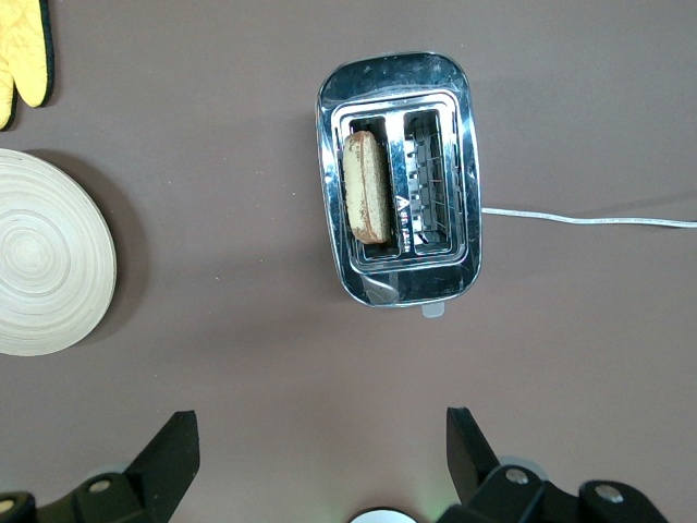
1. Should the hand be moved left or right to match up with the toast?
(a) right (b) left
(a)
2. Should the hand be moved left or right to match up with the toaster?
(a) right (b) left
(a)
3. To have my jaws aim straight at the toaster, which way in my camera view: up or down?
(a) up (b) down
(a)
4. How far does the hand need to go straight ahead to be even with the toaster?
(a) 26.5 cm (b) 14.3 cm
(a)
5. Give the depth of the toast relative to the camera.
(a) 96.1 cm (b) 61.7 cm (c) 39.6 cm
(c)
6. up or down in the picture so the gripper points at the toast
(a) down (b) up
(b)
